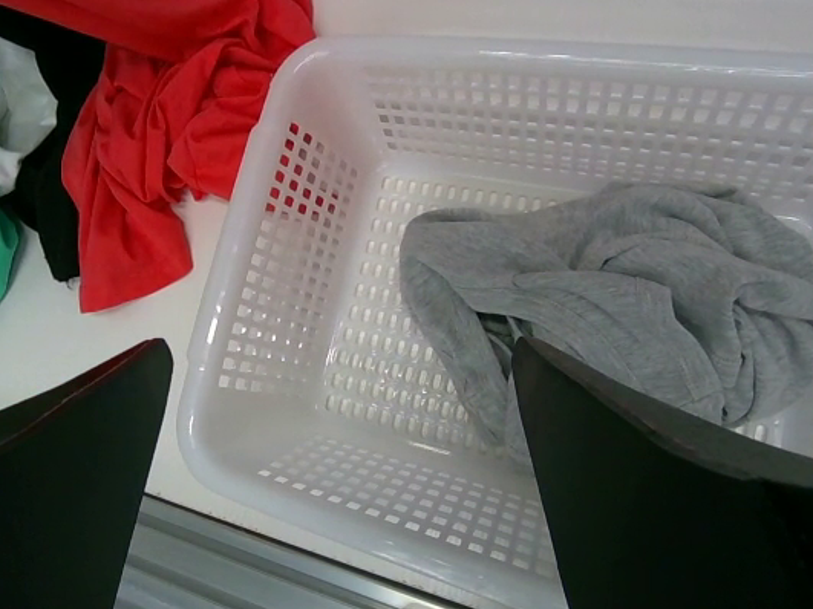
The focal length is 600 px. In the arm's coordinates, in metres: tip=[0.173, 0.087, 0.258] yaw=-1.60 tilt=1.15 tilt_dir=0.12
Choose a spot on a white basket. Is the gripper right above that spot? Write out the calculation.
White basket: pixel (323, 416)
Going straight down, the gripper lands at: (460, 399)
Offset right in the image ≈ -0.094 m
Offset up in the image ≈ -0.009 m
Image right, in the arm's axes = (cos(yaw), sin(yaw)) = (cos(-1.60), sin(-1.60)) = (-0.029, -1.000)
Image up, in the arm's axes = (-sin(yaw), cos(yaw)) = (1.000, -0.029)
Move = offset right · image right + offset up · image up = -0.094 · (-0.029, -1.000) + (-0.009) · (1.000, -0.029) = (-0.006, 0.094) m
Target = tip + move = (0.173, 0.087) + (-0.006, 0.094) = (0.167, 0.181) m
Length of the move = √((-0.006)² + 0.094²) = 0.094 m
Lined up (within 0.02 m)? 0.094 ≥ 0.02, so no
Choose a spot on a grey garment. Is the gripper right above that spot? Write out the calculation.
Grey garment: pixel (677, 289)
Going straight down, the gripper lands at: (460, 399)
Offset right in the image ≈ 0.112 m
Offset up in the image ≈ 0.046 m
Image right, in the arm's axes = (cos(yaw), sin(yaw)) = (cos(-1.60), sin(-1.60)) = (-0.029, -1.000)
Image up, in the arm's axes = (-sin(yaw), cos(yaw)) = (1.000, -0.029)
Move = offset right · image right + offset up · image up = 0.112 · (-0.029, -1.000) + 0.046 · (1.000, -0.029) = (0.043, -0.113) m
Target = tip + move = (0.173, 0.087) + (0.043, -0.113) = (0.216, -0.026) m
Length of the move = √(0.043² + (-0.113)²) = 0.121 m
Lined up (within 0.02 m)? 0.121 ≥ 0.02, so no
